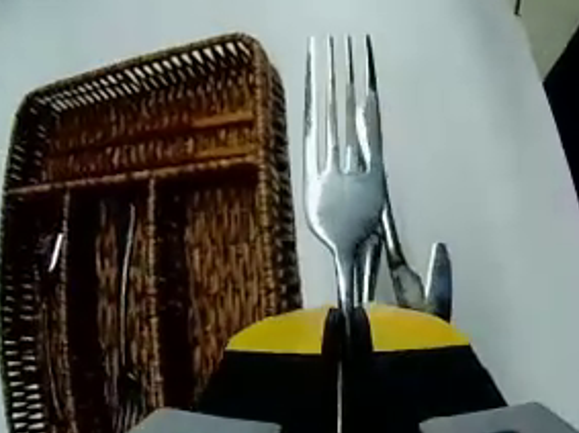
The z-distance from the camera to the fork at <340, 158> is 13cm.
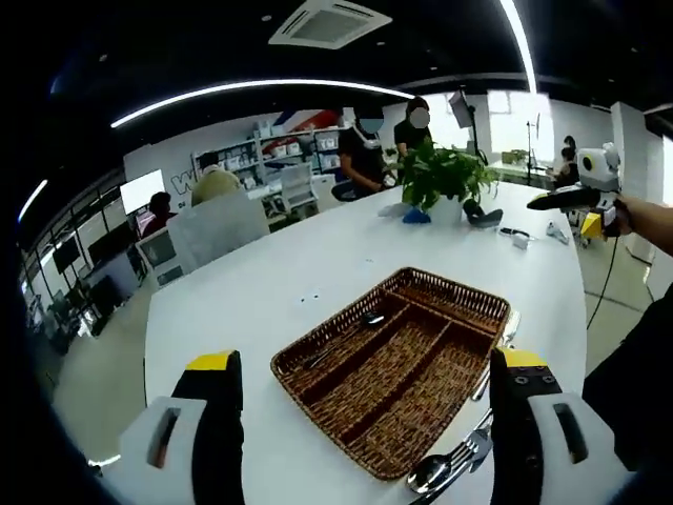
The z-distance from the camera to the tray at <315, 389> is 27cm.
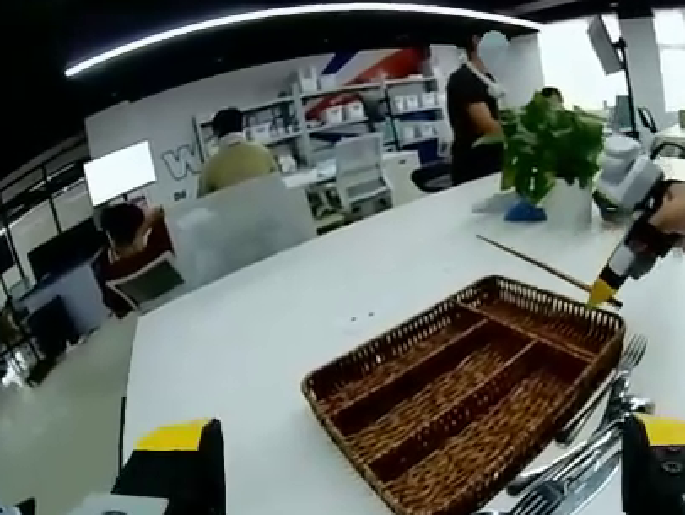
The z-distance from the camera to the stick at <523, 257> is 68cm.
